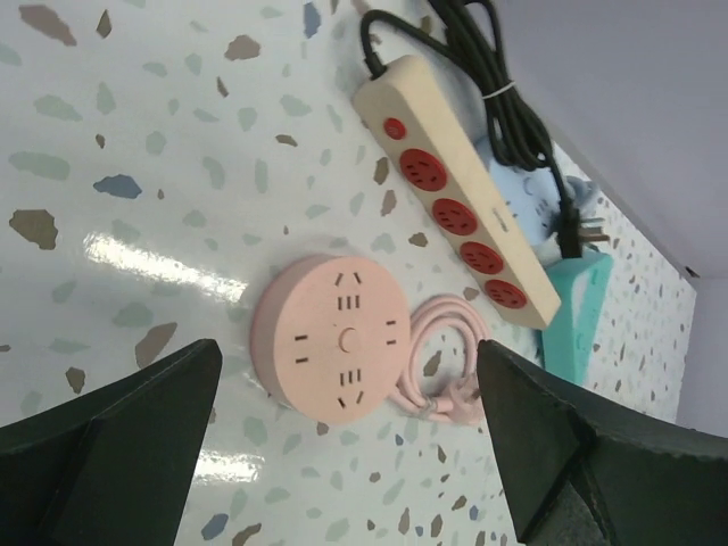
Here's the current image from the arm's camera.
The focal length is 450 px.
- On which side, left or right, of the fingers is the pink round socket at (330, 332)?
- Left
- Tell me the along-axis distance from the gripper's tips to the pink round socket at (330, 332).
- 0.066 metres
